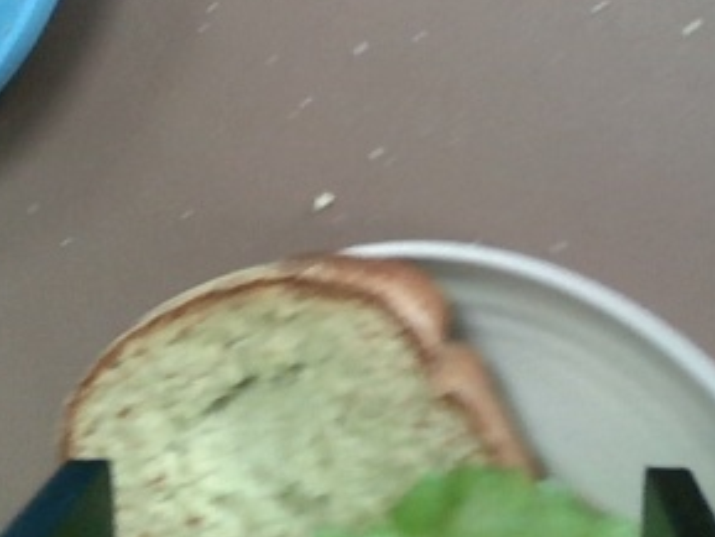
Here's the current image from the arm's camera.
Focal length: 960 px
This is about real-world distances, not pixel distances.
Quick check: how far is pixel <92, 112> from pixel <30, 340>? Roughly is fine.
7 cm
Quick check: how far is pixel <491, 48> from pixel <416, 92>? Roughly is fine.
2 cm
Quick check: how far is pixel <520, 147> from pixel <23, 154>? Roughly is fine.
16 cm
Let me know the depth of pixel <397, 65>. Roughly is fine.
26 cm
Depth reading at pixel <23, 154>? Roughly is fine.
31 cm
